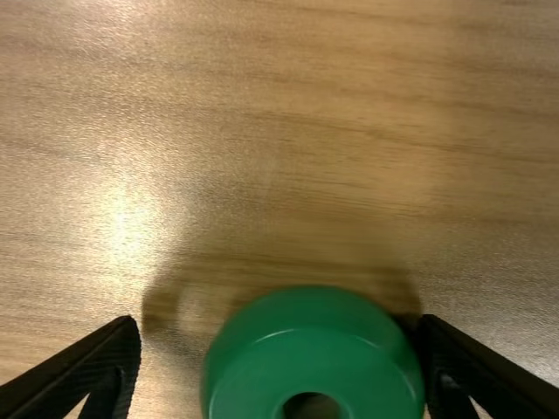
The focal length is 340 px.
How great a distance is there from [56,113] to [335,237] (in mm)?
82

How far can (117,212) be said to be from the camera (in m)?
0.09

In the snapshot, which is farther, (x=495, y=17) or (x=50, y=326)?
(x=50, y=326)

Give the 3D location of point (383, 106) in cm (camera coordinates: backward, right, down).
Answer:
(-8.4, 2.7, -2.6)

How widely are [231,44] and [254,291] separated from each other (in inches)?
2.59

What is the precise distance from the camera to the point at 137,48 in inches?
3.34

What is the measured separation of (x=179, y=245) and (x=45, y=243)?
0.131ft

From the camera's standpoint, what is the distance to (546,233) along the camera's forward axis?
8.9 cm

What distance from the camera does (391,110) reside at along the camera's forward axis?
0.277 ft

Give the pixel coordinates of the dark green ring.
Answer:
(314, 350)

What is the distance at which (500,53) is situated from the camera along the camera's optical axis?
0.08 m

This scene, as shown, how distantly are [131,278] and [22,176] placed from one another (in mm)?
42

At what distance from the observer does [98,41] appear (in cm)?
8.5

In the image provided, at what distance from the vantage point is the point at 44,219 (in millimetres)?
96

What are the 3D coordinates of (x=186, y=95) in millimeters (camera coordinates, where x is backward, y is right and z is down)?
(-86, -22, -30)

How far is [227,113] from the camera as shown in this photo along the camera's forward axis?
0.09m
